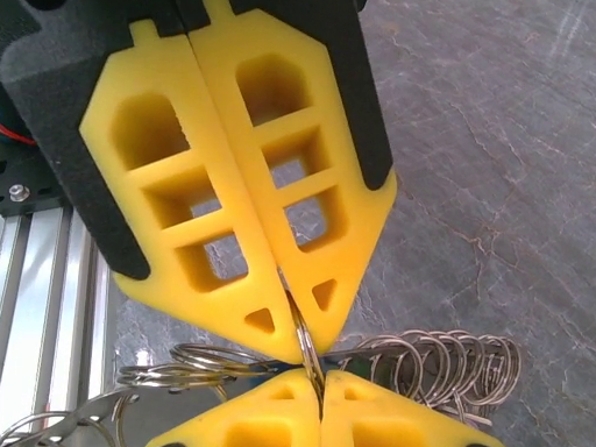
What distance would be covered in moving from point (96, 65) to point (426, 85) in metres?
0.384

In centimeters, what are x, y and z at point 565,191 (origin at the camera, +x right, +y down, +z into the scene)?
(19.8, -2.4, 32.4)

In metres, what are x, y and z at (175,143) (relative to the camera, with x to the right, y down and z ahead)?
(-0.023, -0.015, 0.087)

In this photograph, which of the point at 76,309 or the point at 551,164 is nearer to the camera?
the point at 76,309

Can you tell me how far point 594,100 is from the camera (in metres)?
0.382

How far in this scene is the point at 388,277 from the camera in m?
0.293

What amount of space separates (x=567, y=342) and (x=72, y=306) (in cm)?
30.6

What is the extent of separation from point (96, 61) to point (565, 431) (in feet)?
0.882

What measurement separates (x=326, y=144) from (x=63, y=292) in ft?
0.927

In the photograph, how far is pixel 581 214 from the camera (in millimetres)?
311

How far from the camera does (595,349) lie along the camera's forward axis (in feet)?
0.830

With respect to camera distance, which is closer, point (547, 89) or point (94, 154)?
point (94, 154)

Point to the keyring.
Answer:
(306,347)

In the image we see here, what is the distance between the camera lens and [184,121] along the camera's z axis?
73 millimetres

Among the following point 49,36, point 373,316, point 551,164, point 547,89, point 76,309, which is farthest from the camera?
point 547,89

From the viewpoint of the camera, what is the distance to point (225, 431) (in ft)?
0.227

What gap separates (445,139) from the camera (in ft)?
1.199

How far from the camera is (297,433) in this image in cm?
6.8
